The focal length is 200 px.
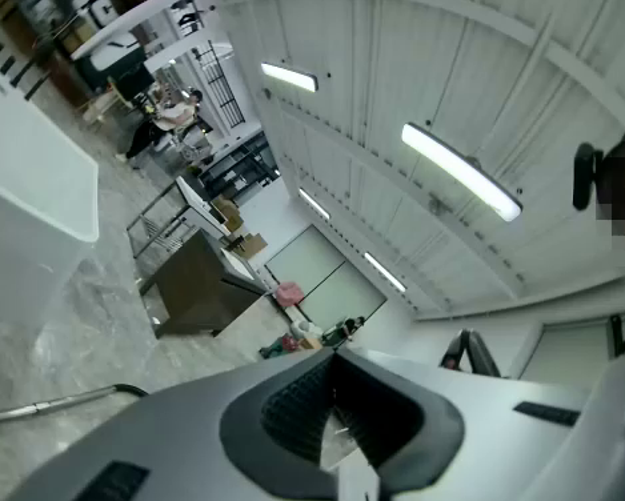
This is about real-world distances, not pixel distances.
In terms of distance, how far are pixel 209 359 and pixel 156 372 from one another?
597 millimetres

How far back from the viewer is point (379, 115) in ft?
6.176

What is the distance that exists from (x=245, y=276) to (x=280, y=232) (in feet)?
11.188

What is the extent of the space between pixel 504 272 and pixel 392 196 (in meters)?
1.714

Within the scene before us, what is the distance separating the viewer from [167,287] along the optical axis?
1290 mm

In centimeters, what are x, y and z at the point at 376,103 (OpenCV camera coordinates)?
(65.1, -156.3, 178.7)

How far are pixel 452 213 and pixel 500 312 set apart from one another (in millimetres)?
1606

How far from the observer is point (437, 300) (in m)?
3.220

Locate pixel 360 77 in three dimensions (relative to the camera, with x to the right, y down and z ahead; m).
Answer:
(0.467, -1.797, 1.678)

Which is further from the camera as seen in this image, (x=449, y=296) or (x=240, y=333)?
(x=449, y=296)

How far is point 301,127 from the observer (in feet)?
10.615

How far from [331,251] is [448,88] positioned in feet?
12.984

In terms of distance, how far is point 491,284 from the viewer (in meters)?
2.006

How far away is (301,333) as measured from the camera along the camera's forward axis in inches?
183.73

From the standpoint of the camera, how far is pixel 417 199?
2.056 metres

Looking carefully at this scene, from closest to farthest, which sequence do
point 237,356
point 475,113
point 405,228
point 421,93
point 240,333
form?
point 475,113
point 421,93
point 237,356
point 240,333
point 405,228

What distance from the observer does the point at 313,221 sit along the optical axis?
15.983 ft

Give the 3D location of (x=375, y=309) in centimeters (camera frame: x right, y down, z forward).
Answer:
(144.1, 138.2, 441.9)

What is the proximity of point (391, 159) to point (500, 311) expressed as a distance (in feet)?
8.283

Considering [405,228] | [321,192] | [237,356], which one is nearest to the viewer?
[237,356]

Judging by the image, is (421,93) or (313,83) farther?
(313,83)

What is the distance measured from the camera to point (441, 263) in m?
2.691

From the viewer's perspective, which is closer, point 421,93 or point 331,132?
point 421,93
